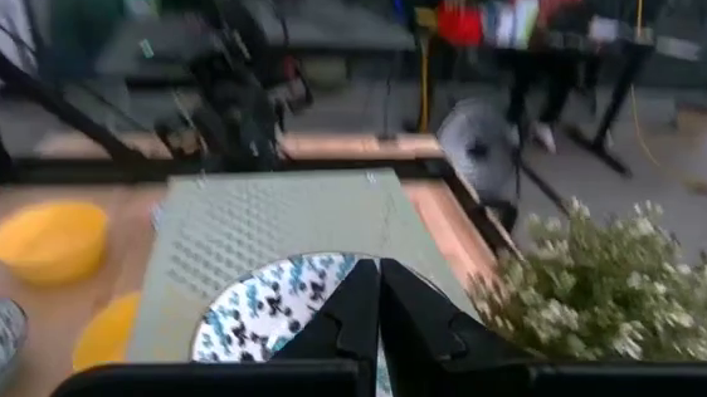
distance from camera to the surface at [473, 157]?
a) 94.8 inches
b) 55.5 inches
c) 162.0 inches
a

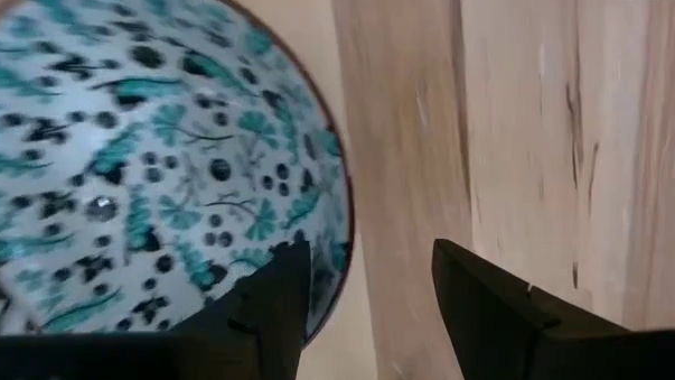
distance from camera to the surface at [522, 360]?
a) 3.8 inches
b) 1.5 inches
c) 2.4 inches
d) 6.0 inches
c

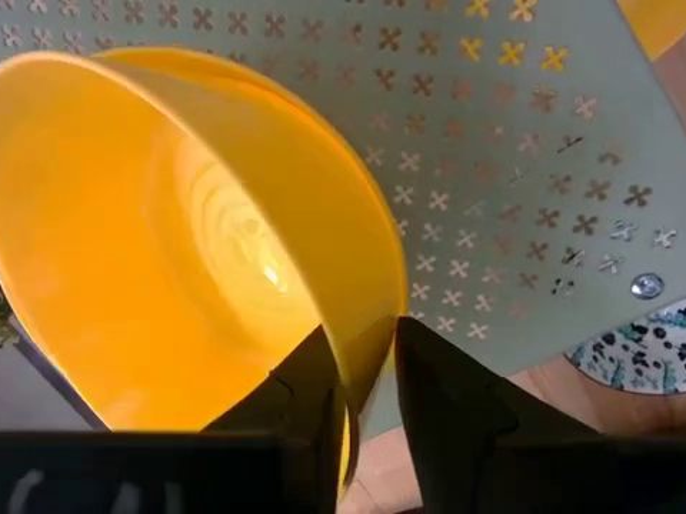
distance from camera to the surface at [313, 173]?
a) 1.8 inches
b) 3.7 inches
b

